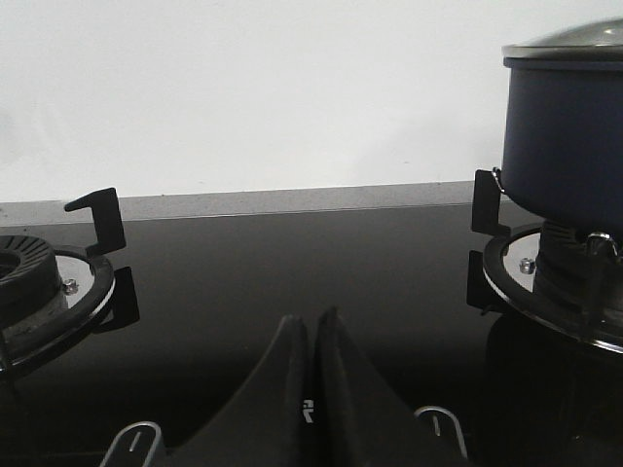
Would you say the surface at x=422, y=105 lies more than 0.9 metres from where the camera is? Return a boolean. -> false
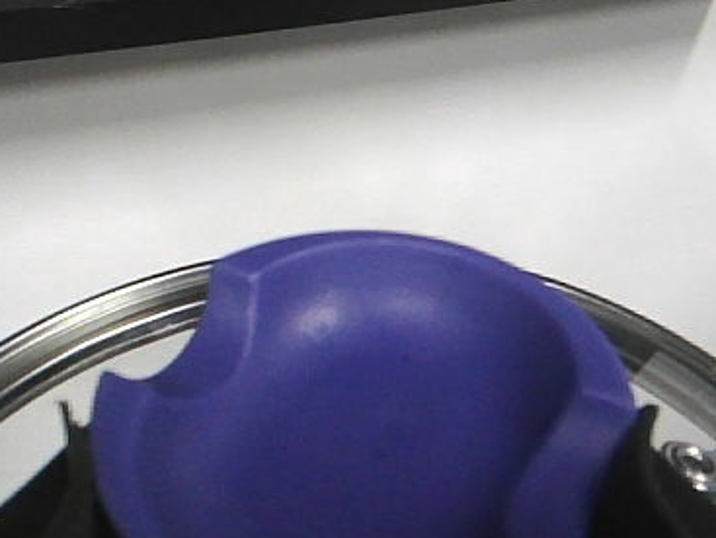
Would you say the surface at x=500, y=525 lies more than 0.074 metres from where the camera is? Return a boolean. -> true
